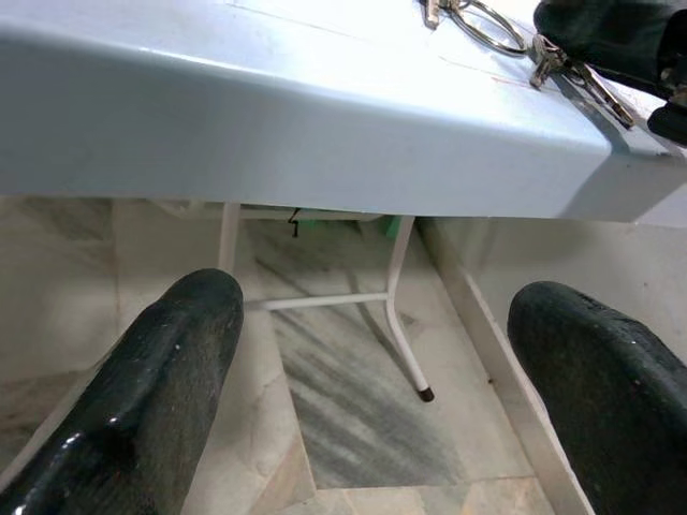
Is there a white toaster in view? Nope.
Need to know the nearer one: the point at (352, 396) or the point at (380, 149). Looks like the point at (380, 149).
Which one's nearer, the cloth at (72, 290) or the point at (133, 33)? I can't see the cloth here.
